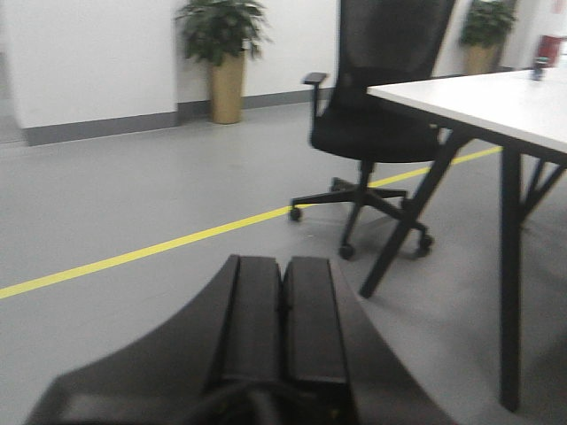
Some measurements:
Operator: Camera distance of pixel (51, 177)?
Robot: 8 ft
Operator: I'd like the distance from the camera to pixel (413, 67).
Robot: 6 ft
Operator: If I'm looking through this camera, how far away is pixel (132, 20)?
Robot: 9 ft
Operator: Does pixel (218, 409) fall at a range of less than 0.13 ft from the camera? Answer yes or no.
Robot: no
